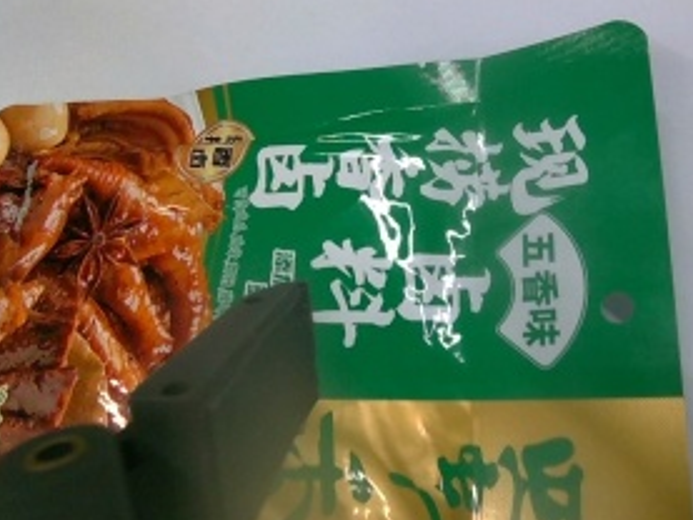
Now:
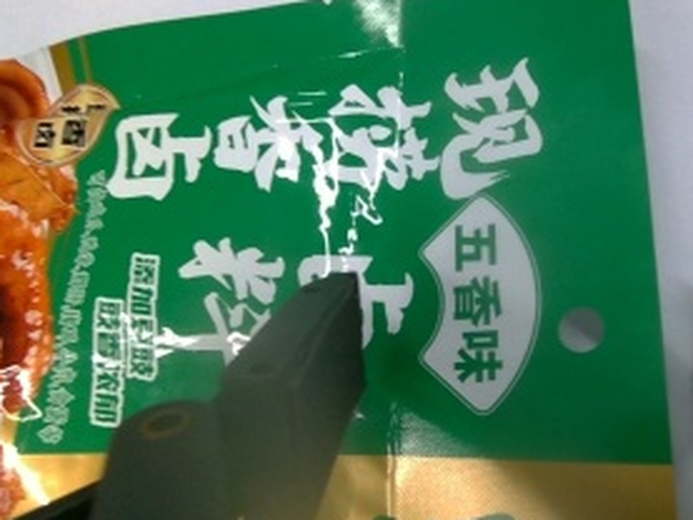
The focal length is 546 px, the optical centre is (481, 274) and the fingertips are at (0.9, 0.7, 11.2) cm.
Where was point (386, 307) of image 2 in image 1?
[470, 293]
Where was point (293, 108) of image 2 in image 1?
[397, 144]
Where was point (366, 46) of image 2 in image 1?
[451, 99]
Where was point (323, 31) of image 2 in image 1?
[418, 87]
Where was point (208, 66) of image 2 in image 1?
[328, 110]
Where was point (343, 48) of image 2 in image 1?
[433, 101]
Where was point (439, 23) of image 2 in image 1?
[508, 86]
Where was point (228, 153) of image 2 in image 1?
[348, 176]
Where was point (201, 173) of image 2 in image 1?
[326, 191]
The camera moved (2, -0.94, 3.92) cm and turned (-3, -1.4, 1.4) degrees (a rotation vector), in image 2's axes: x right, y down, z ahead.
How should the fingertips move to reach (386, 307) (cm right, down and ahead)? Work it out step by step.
In image 1: (470, 293)
Lens distortion: small
Without the rotation = (470, 293) rotated by (3, 1.4, -1.4) degrees = (483, 265)
Disparity in x = 483 - 386 = 97 px
Pixels from centre = 483 - 481 = 2 px
Depth = (focal length × move right - pixels from centre × move ahead) / disparity = (546 × 2 - 2 × 3.92) / 97 = (1092 - 7.84) / 97 = 1084.16 / 97 = 11.2 cm
Right of the camera = (x - centre x) × depth / focal length = (386 - 481) × 11.2 / 546 = -1.9 cm
Down from the camera = (y - centre y) × depth / focal length = (307 - 274) × 11.2 / 546 = 0.7 cm
Offset = (right, down, depth) - fingertips = (-1.9, 0.7, 11.2) - (0.9, 0.7, 11.2) = (-2.8, 0.0, 0.0) cm
Between the fingers? maybe
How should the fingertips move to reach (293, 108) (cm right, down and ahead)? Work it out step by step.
In image 1: (397, 144)
Lens distortion: small
Without the rotation = (397, 144) rotated by (3, 1.4, -1.4) degrees = (406, 116)
Disparity in x = 406 - 293 = 113 px
Pixels from centre = 406 - 481 = -75 px
Depth = (focal length × move right - pixels from centre × move ahead) / disparity = (546 × 2 - (-75) × 3.92) / 113 = (1092 - (-294)) / 113 = 1386 / 113 = 12.3 cm
Right of the camera = (x - centre x) × depth / focal length = (293 - 481) × 12.3 / 546 = -4.2 cm
Down from the camera = (y - centre y) × depth / focal length = (108 - 274) × 12.3 / 546 = -3.7 cm
Offset = (right, down, depth) - fingertips = (-4.2, -3.7, 12.3) - (0.9, 0.7, 11.2) = (-5.1, -4.4, 1.1) cm
Between the fingers? no
